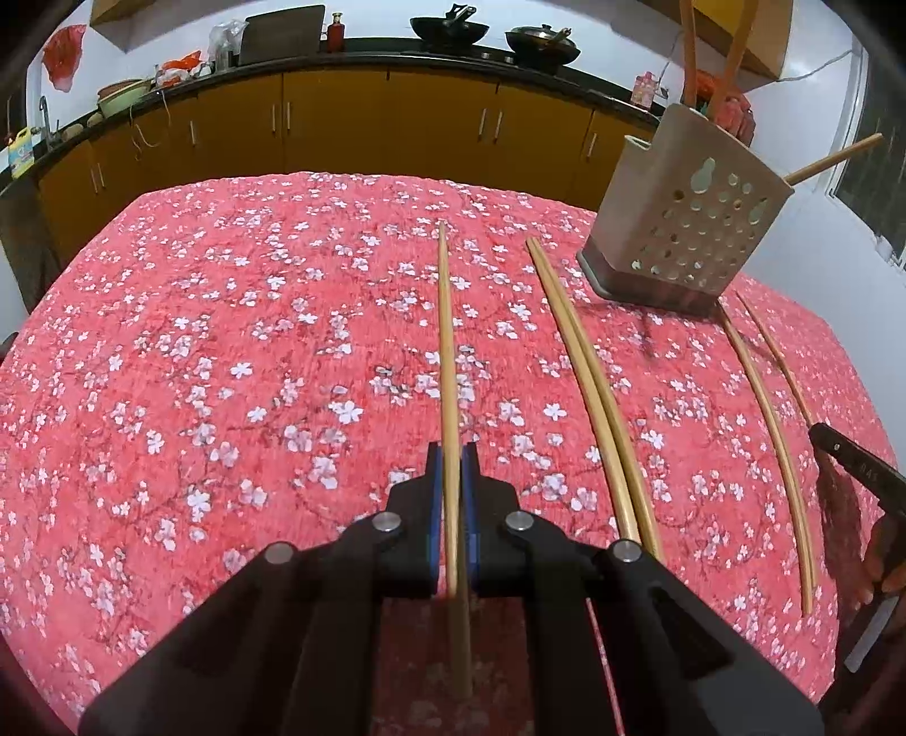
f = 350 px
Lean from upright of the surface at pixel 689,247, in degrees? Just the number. 4
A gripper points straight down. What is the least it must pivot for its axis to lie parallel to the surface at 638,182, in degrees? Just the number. 3
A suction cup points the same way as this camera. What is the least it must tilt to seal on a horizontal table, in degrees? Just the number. 40
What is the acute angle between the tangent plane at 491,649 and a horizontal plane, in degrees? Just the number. 0
